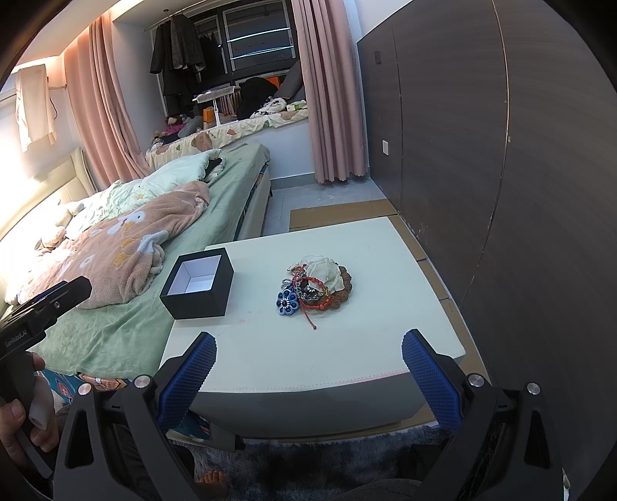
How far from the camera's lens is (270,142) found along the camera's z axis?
1728mm

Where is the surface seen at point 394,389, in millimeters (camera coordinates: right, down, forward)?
(120, 176, 283)

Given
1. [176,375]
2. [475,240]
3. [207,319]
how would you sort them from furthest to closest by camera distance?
[475,240] > [207,319] > [176,375]

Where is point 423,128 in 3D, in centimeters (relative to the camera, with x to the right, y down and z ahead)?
(50.4, -59.1, 82.5)

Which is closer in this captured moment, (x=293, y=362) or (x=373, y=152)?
(x=293, y=362)

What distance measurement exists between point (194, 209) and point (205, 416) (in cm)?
64.5

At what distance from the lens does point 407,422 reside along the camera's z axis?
20.63 inches

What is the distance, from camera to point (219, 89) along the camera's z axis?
148.0 cm

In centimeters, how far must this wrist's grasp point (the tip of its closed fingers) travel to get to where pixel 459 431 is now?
9.6

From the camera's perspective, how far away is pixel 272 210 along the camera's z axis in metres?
1.681

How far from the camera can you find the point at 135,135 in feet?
4.923

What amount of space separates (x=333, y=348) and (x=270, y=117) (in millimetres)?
1858

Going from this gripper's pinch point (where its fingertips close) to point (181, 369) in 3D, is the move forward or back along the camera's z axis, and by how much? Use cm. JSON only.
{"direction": "back", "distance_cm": 5.4}

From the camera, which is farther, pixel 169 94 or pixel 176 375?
pixel 169 94

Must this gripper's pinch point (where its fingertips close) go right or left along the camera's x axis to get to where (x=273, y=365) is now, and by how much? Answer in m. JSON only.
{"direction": "left", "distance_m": 0.047}

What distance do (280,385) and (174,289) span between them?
26.6 centimetres

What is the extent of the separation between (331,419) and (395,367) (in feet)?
0.647

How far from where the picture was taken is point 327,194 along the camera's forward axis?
176.8cm

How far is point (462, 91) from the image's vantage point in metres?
0.483

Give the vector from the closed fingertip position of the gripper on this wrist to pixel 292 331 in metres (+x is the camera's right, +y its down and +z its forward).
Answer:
(-0.024, 0.061, 0.206)

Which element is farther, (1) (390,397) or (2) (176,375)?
(1) (390,397)

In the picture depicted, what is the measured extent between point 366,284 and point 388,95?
4.178ft

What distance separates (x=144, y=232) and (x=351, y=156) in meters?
1.631

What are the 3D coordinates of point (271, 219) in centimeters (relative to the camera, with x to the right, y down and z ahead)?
(-25.1, -30.6, 159.0)

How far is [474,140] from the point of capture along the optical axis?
1.733 feet

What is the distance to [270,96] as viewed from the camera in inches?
73.77

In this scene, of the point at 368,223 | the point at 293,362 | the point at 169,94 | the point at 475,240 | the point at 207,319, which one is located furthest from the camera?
the point at 169,94
